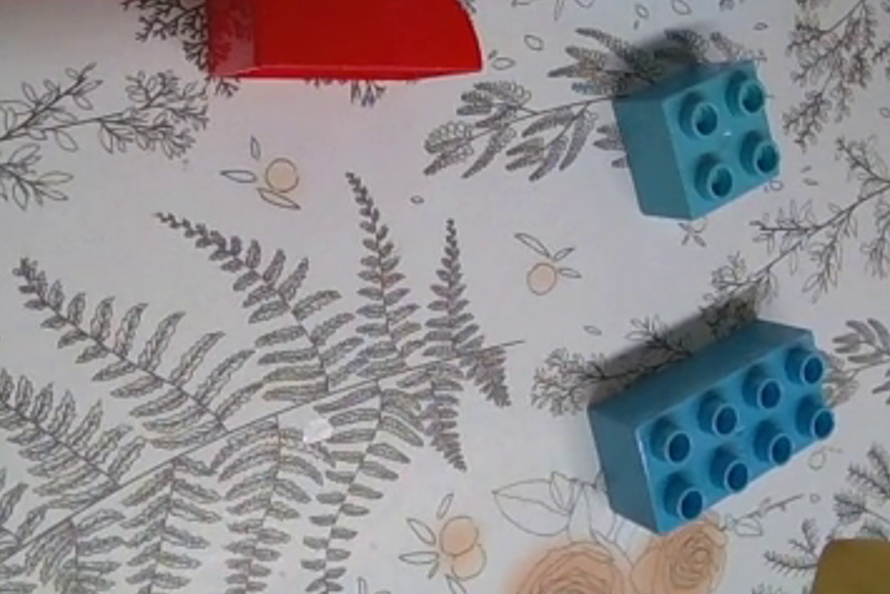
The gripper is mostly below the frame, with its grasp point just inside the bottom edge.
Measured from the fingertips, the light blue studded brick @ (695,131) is 167 mm away.
